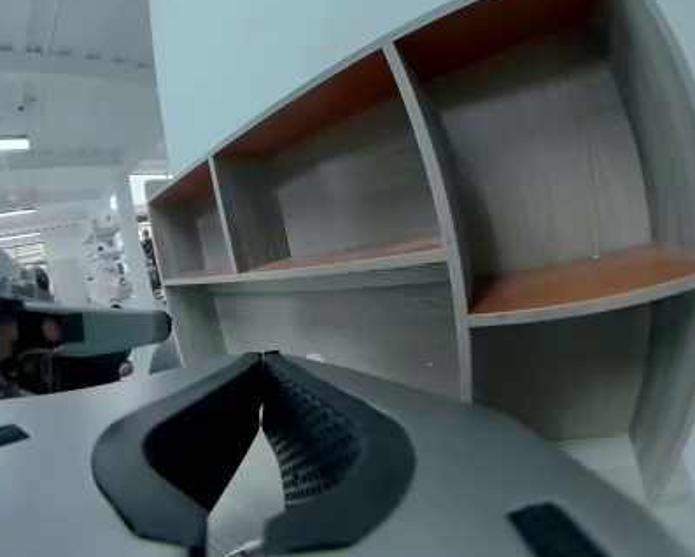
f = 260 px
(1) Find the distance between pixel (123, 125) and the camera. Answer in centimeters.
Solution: 191.8
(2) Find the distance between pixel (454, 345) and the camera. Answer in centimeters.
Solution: 40.8
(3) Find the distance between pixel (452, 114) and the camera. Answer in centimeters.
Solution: 31.0
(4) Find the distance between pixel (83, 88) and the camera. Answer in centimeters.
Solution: 112.4
